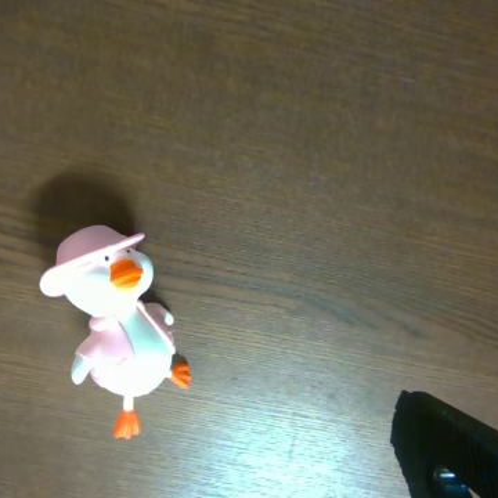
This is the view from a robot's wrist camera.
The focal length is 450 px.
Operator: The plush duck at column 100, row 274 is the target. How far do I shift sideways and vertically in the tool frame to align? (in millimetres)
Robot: The alignment correction needed for the plush duck at column 100, row 274 in gripper coordinates is 50 millimetres to the left and 45 millimetres down.
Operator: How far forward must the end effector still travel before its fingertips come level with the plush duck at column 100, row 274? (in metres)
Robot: Something like 0.146 metres.
